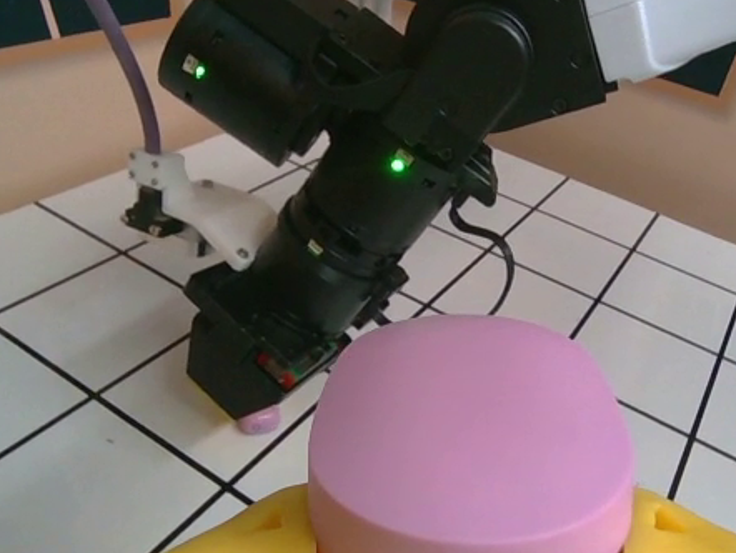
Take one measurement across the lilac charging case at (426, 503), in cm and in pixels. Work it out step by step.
Physical size: about 3.5 cm
Opposite edges: (308, 503), (631, 503)
Size in pixels = 631 - 308 = 323 px
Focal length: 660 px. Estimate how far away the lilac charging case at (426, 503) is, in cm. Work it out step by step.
Depth = focal length * physical size / size in pixels = 660 * 3.5 / 323 = 7.2 cm
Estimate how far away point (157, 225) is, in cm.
32.2
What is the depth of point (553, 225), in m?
0.611
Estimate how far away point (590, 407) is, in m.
0.081
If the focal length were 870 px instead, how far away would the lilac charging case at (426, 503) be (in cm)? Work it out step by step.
Depth = focal length * physical size / size in pixels = 870 * 3.5 / 323 = 9.4 cm
